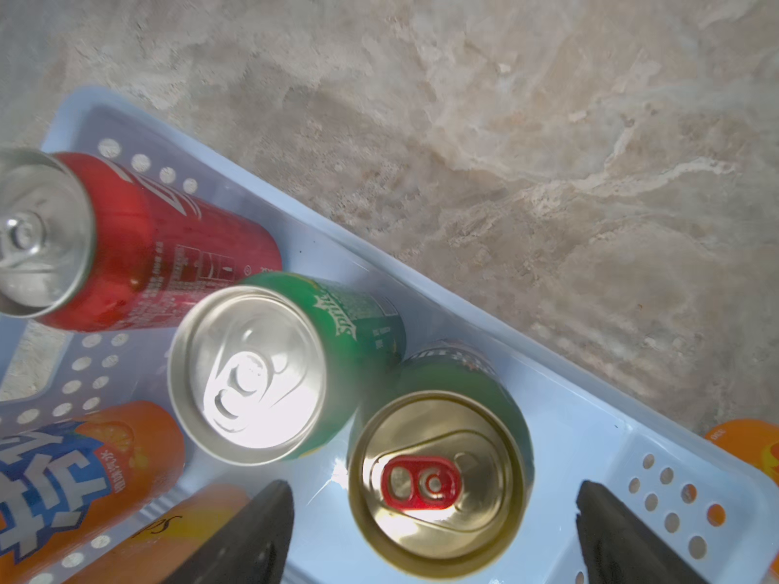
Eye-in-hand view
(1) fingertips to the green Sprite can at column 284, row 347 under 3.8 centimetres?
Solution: Nope.
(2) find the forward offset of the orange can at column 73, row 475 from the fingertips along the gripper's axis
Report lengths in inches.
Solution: 1.9 inches from the fingertips.
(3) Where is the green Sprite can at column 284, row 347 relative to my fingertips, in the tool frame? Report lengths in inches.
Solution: The gripper should go 2.0 inches to the left, 1.2 inches up and 1.1 inches forward.
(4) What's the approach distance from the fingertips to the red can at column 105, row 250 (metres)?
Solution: That'd be 0.049 metres.
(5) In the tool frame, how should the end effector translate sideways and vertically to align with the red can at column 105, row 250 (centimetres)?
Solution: To line the gripper up with the red can at column 105, row 250 in its own frame, it should move 11.7 centimetres to the left and 5.4 centimetres up.
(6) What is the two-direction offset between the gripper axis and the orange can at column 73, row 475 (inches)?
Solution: The in-plane displacement from the gripper axis to the orange can at column 73, row 475 amounts to 7.2 inches to the left and 2.2 inches down.
